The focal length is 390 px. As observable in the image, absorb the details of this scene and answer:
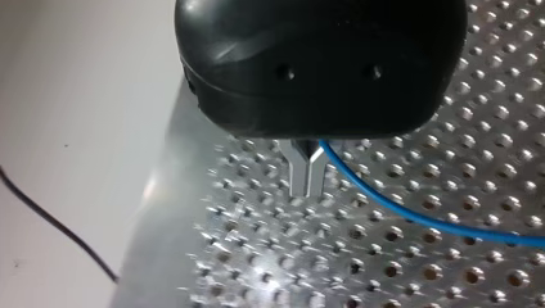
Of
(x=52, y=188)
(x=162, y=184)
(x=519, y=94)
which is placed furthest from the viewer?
(x=52, y=188)

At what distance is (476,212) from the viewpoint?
0.706 feet

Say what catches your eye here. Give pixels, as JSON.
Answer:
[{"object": "blue cable", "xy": [413, 213]}]

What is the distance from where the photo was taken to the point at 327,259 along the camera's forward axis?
22.5cm

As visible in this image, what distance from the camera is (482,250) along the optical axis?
0.674 feet

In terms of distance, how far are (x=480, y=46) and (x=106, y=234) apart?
289 mm

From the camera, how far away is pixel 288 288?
0.224m

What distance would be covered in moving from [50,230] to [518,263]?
0.309 metres

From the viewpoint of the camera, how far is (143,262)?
0.258m

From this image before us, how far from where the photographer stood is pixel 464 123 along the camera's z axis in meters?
0.241

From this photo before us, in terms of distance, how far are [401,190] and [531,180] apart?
6.8cm

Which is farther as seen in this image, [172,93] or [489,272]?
[172,93]

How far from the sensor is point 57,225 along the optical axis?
29.0cm

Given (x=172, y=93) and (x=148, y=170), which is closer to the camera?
(x=148, y=170)

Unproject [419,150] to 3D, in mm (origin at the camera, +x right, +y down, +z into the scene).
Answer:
(88, -7, 241)

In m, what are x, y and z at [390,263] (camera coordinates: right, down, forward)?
(0.063, 0.056, 0.215)

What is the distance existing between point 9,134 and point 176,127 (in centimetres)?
17.8

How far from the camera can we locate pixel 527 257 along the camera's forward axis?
0.651ft
